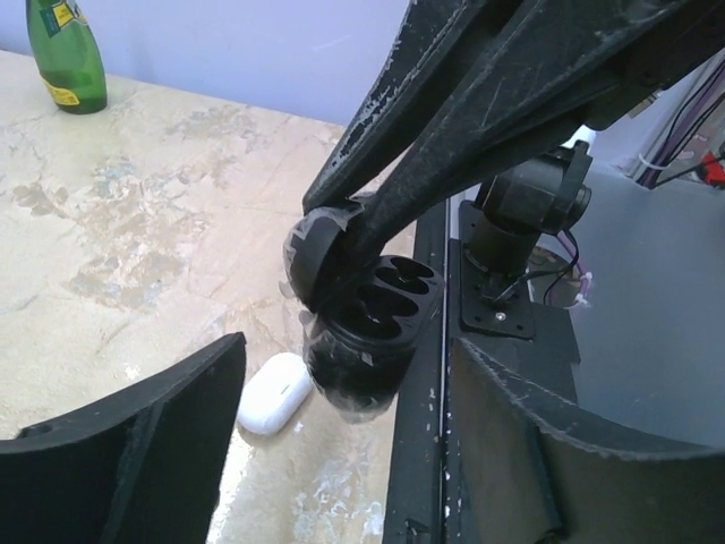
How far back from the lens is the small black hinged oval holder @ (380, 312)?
4.2 inches

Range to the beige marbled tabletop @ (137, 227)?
17.2 inches

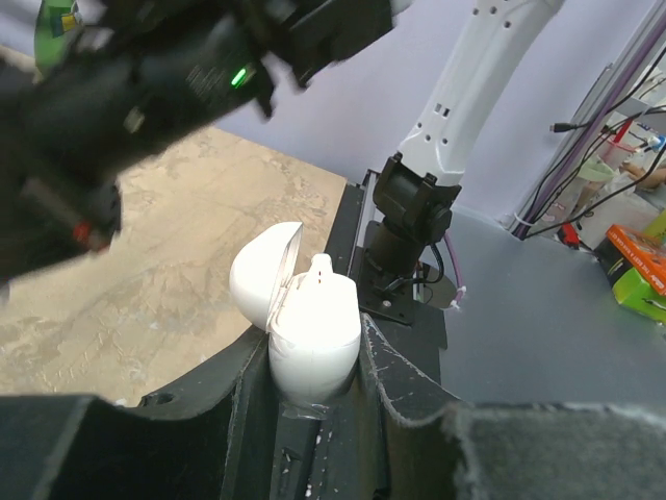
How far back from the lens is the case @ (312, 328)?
3.9 inches

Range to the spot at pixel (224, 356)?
3.8 inches

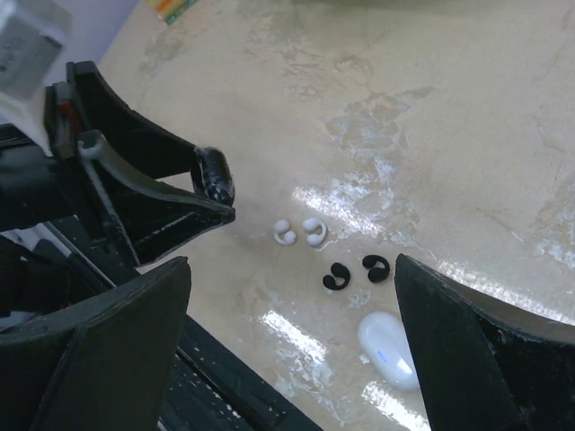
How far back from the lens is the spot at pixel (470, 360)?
3.3 inches

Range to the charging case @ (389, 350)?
11.1 inches

